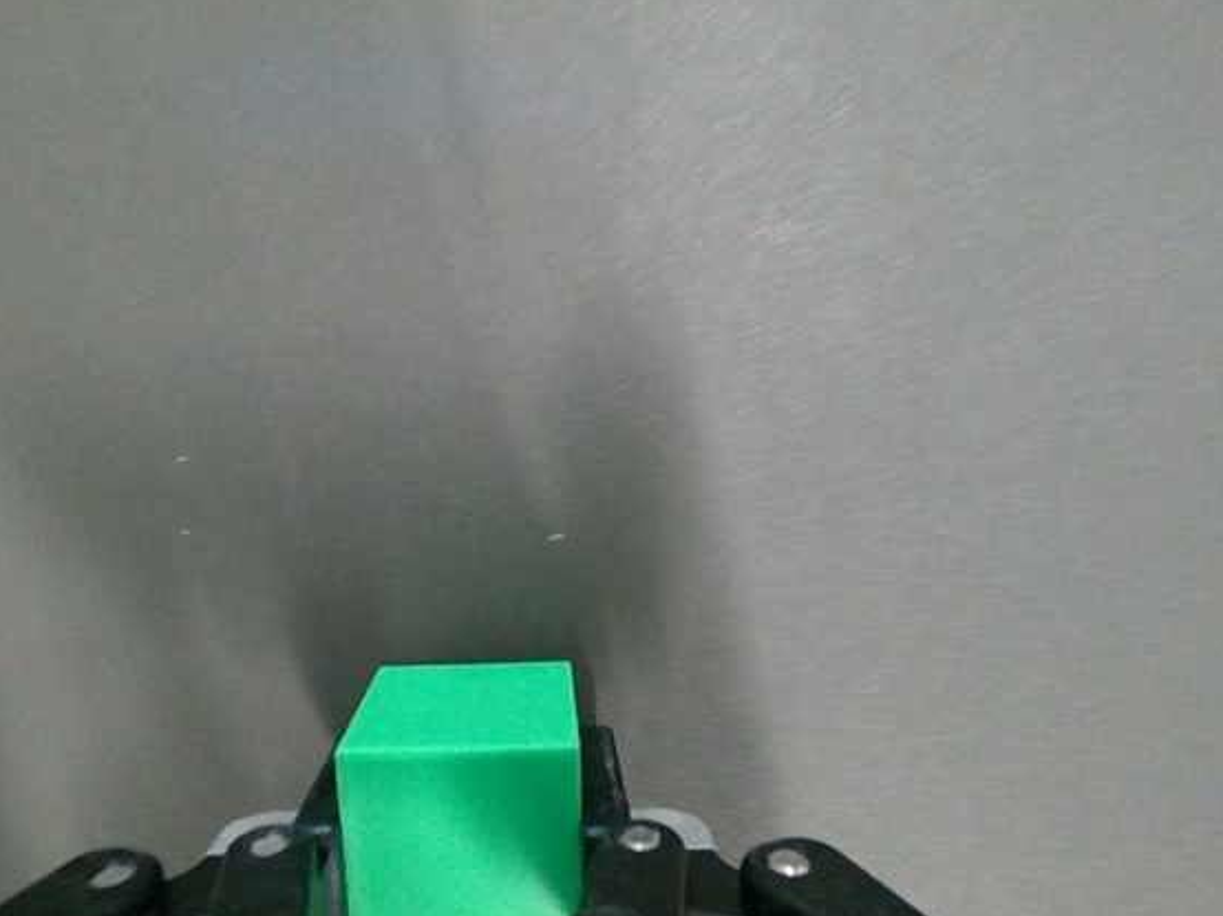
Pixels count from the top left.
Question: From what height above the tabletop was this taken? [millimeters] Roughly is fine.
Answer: 154 millimetres

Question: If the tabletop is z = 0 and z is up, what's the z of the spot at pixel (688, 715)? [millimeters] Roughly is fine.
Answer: 0 millimetres

